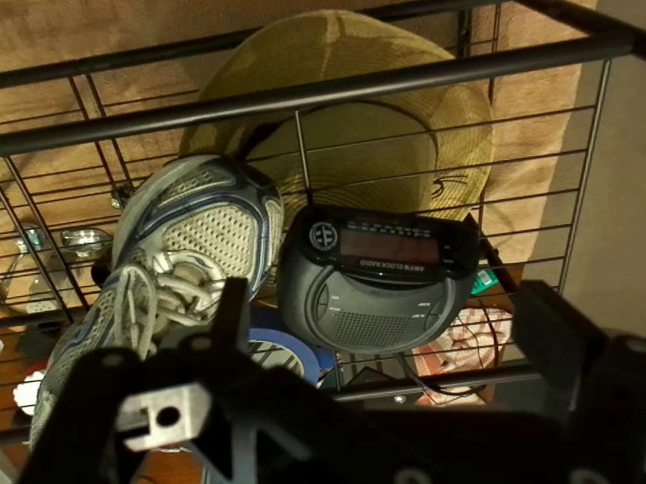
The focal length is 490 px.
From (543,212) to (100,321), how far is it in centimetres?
65.6

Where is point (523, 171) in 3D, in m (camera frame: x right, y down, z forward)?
(0.275, -0.098, 0.706)

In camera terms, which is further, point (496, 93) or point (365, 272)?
point (496, 93)

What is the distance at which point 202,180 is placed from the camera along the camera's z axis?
27.7 cm

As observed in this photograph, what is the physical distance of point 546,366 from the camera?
0.475 feet

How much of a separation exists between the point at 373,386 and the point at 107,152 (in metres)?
0.440

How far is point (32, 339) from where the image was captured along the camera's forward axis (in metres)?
0.727

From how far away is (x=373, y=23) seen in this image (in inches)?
16.80

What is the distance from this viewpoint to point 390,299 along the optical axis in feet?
1.079

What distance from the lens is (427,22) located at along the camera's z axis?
1.858 feet

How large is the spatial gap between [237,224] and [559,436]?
224 mm

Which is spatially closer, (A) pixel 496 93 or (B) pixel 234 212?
(B) pixel 234 212

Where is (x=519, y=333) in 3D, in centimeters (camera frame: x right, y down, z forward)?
(6.2, 2.9, 16.1)

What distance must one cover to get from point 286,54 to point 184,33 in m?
0.183

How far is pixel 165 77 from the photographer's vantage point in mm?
577

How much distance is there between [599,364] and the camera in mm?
106

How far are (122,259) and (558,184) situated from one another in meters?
0.631

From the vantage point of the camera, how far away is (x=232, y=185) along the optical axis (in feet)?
0.901

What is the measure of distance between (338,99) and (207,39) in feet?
0.657

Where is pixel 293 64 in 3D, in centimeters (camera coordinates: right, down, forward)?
(-2.8, -16.1, 44.7)

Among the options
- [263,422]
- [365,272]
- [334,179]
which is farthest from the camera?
[334,179]

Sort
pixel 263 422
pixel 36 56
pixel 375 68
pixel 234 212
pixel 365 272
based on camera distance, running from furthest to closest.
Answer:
pixel 36 56
pixel 375 68
pixel 365 272
pixel 234 212
pixel 263 422

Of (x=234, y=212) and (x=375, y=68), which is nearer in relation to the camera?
(x=234, y=212)
